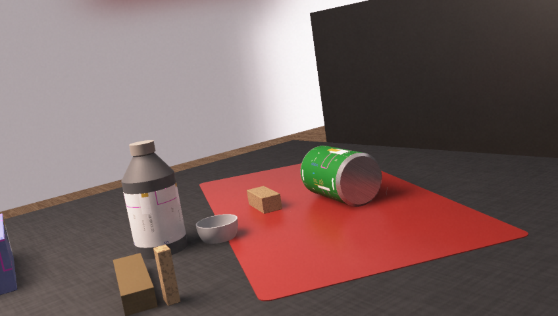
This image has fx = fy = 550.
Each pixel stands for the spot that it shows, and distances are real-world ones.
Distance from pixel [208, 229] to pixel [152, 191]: 84 mm
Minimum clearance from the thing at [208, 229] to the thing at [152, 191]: 14 mm
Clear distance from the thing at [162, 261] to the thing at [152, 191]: 126 mm
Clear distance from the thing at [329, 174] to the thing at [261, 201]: 46 mm
